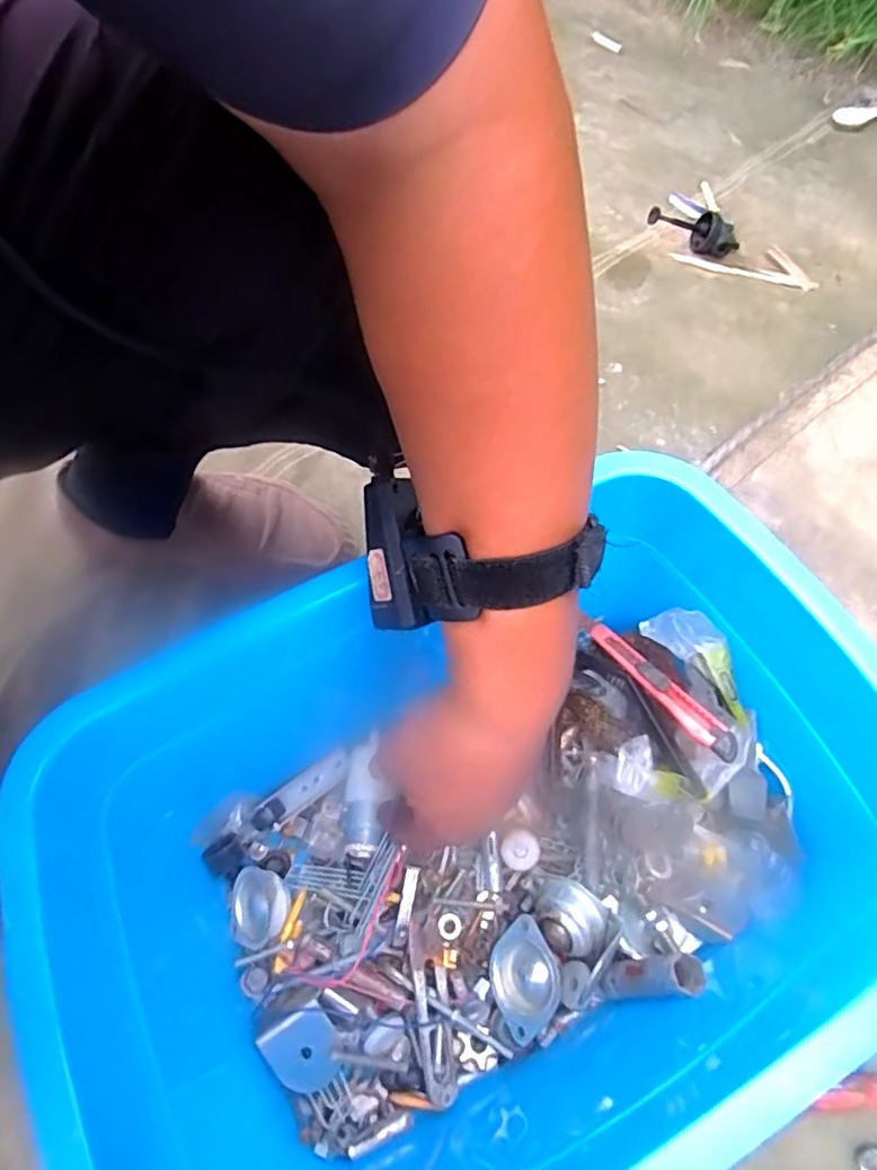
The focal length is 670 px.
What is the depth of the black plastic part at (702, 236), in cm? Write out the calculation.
Edges: (654, 206), (730, 255)
True size parallel to the image plane ≈ 10.3 cm
Apparent size = √((730 − 654)² + (255 − 206)²) = 90 px
Depth = focal length × true size / apparent size = 670 × 10.3 / 90 = 76.7 cm
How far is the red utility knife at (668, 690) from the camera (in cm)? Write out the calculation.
Edges: (582, 626), (737, 755)
True size parallel to the image plane ≈ 12.5 cm
Apparent size = √((737 − 582)² + (755 − 626)²) = 202 px
Depth = focal length × true size / apparent size = 670 × 12.5 / 202 = 41.5 cm
